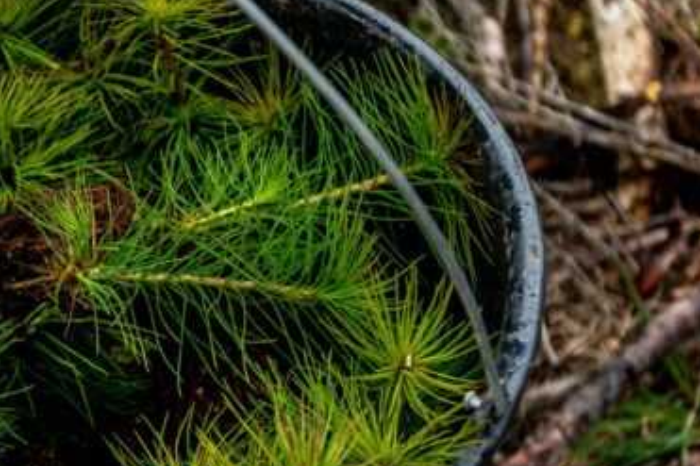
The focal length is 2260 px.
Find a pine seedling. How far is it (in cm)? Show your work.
Pixel: (202, 280)
Opposite edges: (33, 280), (376, 283)
Span in pixels = √((376 − 33)² + (283 − 280)²) = 343 px
Physical span ≈ 12.7 cm
Distance from the camera = focal length × physical span ÷ span in pixels = 2260 × 12.7 ÷ 343 = 83.7 cm
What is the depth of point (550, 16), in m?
1.28
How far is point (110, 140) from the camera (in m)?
0.91
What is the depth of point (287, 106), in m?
0.91
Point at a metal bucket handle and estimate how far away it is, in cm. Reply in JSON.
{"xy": [248, 8], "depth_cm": 72.9}
